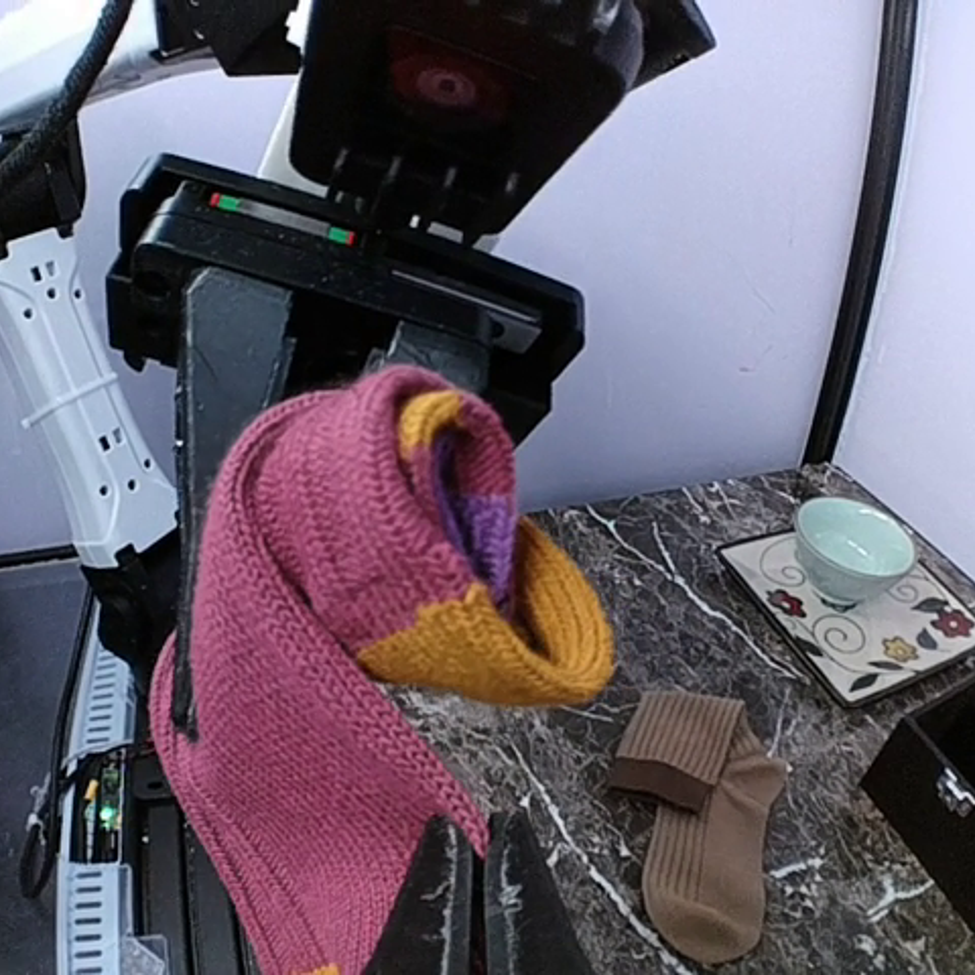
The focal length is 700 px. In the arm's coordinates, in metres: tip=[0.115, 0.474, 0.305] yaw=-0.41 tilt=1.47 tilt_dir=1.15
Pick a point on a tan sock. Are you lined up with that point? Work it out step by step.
Tan sock: pixel (705, 892)
Going straight down, the gripper lands at: (478, 841)
Gap right in the picture ≈ 0.144 m
Gap up in the picture ≈ 0.122 m (as if seen from straight overhead; perspective puts the point's pixel below the landing spot)
Picture right, in the arm's axes = (cos(yaw), sin(yaw)) = (cos(-0.41), sin(-0.41)) = (0.917, -0.399)
Picture up, in the arm's axes = (-sin(yaw), cos(yaw)) = (0.399, 0.917)
Move = gap right × picture right + gap up × picture up = 0.144 × (0.917, -0.399) + 0.122 × (0.399, 0.917) = (0.181, 0.054) m
Target = tip + move = (0.115, 0.474) + (0.181, 0.054) = (0.296, 0.528) m
Length of the move = √(0.181² + 0.054²) = 0.189 m
Lined up (within 0.02 m)? 0.189 ≥ 0.02, so no
